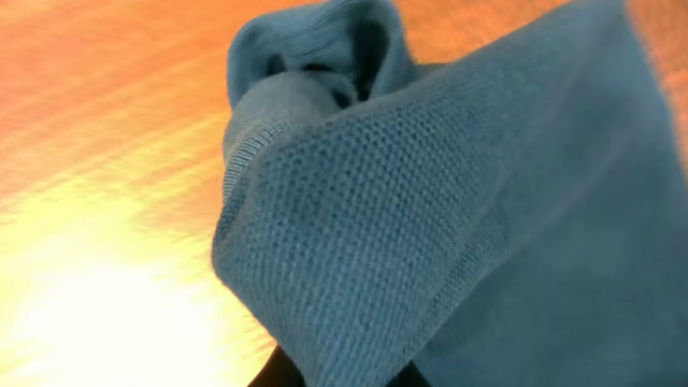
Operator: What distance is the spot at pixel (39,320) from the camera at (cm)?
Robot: 19.8 centimetres.
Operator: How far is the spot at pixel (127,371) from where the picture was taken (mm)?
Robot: Around 193 millimetres.
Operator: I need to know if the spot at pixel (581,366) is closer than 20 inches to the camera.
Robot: Yes.
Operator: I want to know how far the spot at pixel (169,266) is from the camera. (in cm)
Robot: Depth: 20.2 centimetres.
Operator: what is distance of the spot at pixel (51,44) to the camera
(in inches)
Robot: It's 8.9 inches away.
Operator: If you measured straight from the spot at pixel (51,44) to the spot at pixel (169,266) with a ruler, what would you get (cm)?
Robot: Close to 16.7 centimetres.
